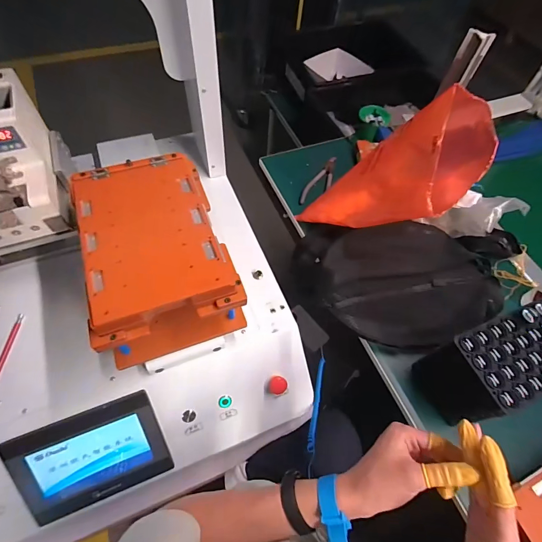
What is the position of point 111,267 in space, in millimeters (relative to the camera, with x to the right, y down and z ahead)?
(-194, -4, 414)

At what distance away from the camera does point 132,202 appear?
467 mm

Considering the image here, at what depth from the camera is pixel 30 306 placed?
56.3cm

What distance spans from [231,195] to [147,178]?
0.25 m

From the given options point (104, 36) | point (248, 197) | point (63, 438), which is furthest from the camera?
point (104, 36)

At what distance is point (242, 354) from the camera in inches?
21.76

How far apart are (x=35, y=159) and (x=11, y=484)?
0.46 meters

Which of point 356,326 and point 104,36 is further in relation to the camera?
point 104,36

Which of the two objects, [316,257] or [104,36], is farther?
[104,36]

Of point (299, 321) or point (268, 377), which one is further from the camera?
point (299, 321)

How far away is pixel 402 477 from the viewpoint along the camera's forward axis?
33.2 centimetres

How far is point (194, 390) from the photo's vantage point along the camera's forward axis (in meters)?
0.54

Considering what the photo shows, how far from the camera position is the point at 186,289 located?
0.40 metres

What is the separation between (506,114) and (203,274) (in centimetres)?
100.5

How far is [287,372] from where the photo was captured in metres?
0.58

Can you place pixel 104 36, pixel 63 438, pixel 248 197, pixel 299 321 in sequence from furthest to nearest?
1. pixel 104 36
2. pixel 248 197
3. pixel 299 321
4. pixel 63 438

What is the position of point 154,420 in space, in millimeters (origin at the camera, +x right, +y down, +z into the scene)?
(-179, 230, 523)

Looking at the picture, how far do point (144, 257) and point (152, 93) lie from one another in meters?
2.46

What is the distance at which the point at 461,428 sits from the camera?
331mm

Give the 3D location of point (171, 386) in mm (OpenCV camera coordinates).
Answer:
(-155, 179, 527)

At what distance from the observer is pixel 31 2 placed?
6.528ft

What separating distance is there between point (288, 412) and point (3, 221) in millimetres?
527

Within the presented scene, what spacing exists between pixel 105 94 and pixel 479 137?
8.598 feet
